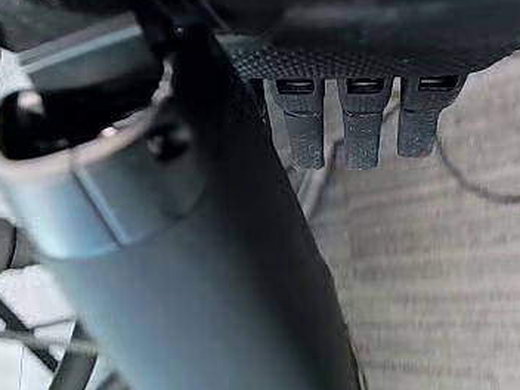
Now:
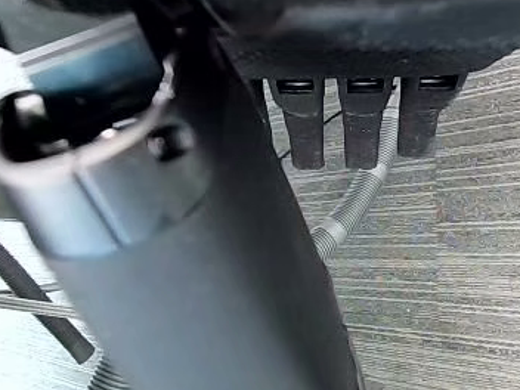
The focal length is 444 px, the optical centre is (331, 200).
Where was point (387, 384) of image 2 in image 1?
out of view
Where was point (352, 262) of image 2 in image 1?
hidden
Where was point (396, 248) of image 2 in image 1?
hidden
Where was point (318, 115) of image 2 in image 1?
on the gripper
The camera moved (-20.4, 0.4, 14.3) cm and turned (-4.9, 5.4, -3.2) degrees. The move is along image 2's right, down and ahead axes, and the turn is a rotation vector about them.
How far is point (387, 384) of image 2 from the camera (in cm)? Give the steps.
Match in image 1: out of view, so can't triangulate
Depth ~ 70.2 cm
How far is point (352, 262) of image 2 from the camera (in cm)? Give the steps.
Match in image 1: hidden, so can't triangulate
Depth ~ 75.4 cm
